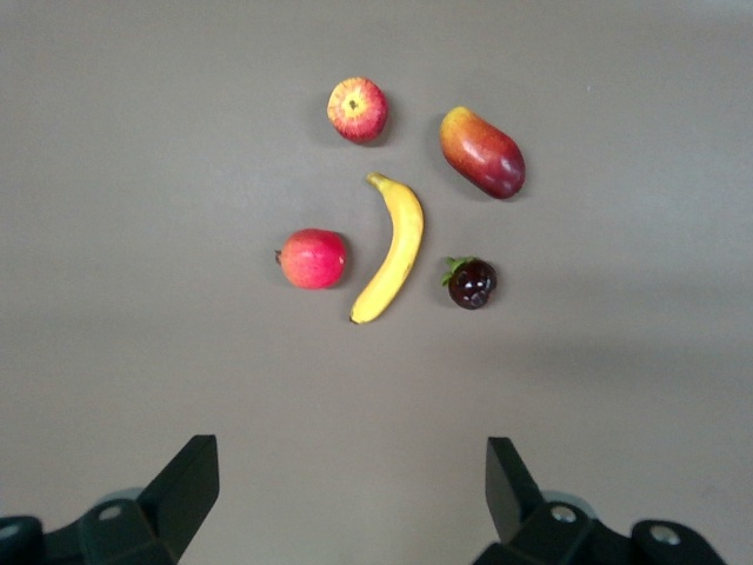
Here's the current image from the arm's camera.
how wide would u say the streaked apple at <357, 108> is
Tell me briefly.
About 65 millimeters across.
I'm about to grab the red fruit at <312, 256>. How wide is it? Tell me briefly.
Somewhere near 83 millimeters.
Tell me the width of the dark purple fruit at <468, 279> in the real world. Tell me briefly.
Just about 65 millimeters.
